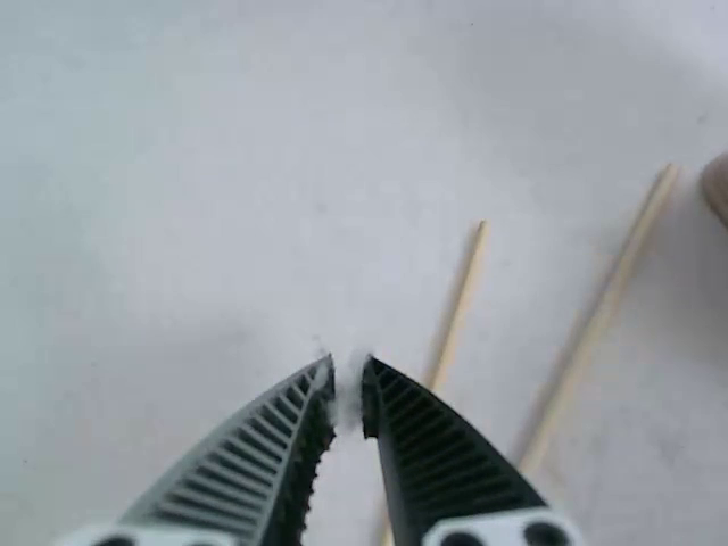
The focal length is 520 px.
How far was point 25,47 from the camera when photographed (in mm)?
241

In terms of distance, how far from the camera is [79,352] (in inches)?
7.98

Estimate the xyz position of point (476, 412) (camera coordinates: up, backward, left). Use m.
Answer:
(-0.055, -0.198, -0.046)

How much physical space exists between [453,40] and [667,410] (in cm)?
17.7

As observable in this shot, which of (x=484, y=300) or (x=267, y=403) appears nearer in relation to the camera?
(x=267, y=403)

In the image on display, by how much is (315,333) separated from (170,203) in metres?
0.082

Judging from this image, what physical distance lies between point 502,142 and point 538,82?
3.4 cm

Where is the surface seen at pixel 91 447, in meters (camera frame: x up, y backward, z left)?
(-0.067, -0.194, 0.099)

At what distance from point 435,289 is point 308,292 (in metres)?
0.052

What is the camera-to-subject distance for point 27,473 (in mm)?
193

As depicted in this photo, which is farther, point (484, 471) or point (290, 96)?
point (290, 96)

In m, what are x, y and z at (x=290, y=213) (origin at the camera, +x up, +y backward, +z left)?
(0.023, -0.215, 0.027)

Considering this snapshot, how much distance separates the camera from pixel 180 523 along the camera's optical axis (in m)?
0.082

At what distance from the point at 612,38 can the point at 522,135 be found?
0.229 ft

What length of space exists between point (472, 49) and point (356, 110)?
0.060m

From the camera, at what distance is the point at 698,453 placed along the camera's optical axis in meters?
0.195

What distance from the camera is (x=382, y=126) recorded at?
22.4 cm

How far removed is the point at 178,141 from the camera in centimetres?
22.3

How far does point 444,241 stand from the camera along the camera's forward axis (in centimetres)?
21.4

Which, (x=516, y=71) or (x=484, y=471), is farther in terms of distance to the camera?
(x=516, y=71)

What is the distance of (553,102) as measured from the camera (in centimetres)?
22.6
